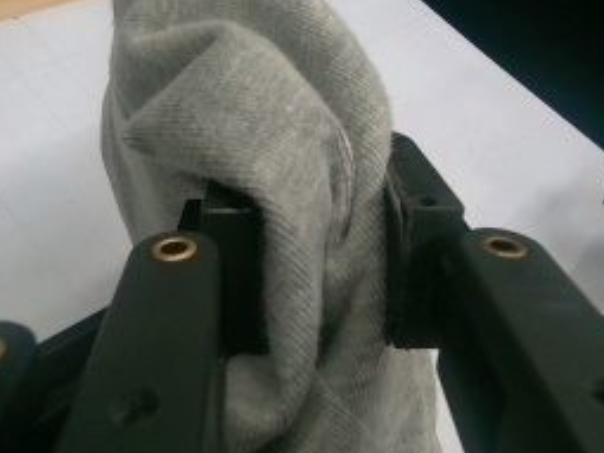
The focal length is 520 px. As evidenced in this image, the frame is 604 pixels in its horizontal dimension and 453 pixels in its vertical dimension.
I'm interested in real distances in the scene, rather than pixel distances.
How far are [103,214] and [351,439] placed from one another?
0.250 meters

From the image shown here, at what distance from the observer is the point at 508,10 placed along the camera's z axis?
0.662 meters

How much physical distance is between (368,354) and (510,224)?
37.5 cm

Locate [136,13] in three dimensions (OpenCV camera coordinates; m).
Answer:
(-0.033, -0.043, 0.100)

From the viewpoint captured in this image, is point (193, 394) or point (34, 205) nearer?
point (193, 394)

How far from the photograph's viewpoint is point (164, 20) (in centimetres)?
9.9

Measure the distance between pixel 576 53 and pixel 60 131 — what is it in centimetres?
59.8

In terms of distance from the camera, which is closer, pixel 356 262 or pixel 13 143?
pixel 356 262

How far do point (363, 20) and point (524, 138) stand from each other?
7.82 inches

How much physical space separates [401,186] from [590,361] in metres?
0.043

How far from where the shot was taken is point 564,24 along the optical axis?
623 mm

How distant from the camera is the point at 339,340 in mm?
97

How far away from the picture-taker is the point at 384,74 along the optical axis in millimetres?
481

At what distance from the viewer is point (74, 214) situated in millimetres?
297

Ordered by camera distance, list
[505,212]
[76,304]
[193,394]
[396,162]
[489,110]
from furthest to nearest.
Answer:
1. [489,110]
2. [505,212]
3. [76,304]
4. [396,162]
5. [193,394]

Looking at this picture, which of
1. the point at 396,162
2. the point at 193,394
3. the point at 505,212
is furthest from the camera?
the point at 505,212

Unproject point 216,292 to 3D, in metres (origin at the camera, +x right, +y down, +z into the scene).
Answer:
(-0.012, 0.009, 0.070)

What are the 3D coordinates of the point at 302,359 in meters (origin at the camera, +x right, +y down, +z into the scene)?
(0.000, 0.023, 0.089)

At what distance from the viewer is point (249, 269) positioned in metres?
0.088

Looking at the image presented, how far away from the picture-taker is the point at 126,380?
5.5 cm

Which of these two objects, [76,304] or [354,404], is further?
[76,304]

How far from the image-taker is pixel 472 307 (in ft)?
0.243
